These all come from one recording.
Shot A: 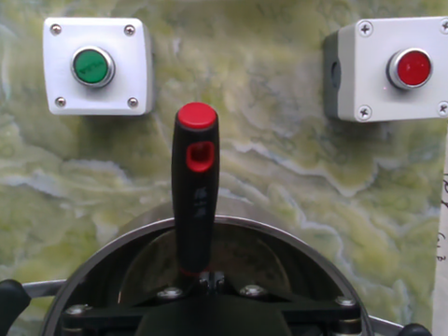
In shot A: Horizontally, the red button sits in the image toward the right.
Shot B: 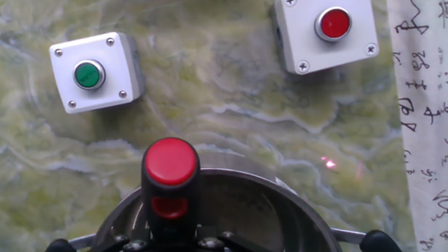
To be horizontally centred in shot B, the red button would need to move left.
